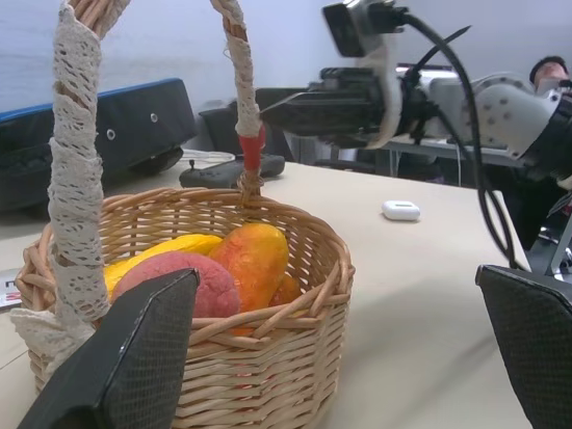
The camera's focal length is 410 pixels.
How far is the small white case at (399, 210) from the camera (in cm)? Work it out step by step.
Physical size ≈ 5.5 cm
Edges: (382, 210), (419, 210)
Size in the image = 419 - 382 = 37 px
Depth = focal length × physical size / size in the image = 410 × 5.5 / 37 = 60.9 cm
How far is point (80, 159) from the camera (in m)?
0.142
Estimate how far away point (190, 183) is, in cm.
70.3
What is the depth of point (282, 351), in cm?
19.5
